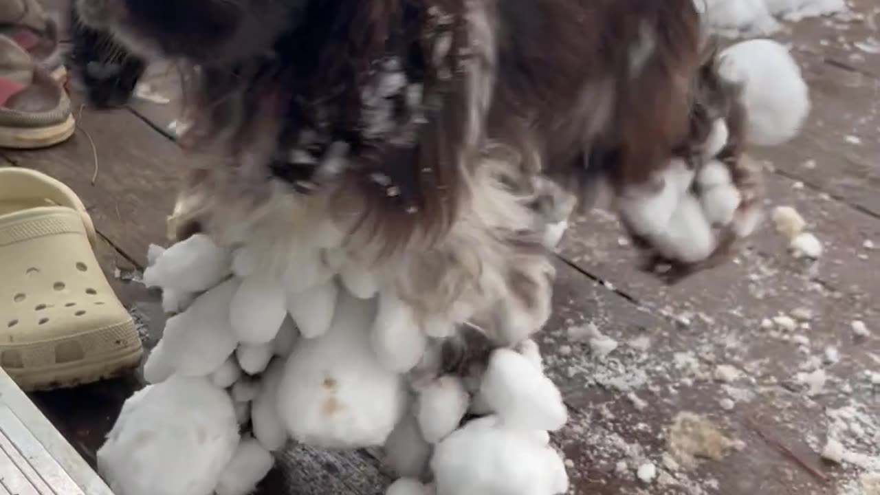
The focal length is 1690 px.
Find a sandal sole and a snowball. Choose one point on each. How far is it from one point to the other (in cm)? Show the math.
Sandal sole: pixel (79, 371), depth ≈ 128.7 cm
Snowball: pixel (342, 385), depth ≈ 110.4 cm
Offset across the image ≈ 21.0 cm
Depth offset = 128.7 - 110.4 = 18.3 cm
Straight-line distance = √(offset across the image² + depth offset²) = √(21.0² + 18.3²) = 27.9 cm
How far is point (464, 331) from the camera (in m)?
1.145
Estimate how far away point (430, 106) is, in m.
1.018
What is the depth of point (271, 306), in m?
1.122
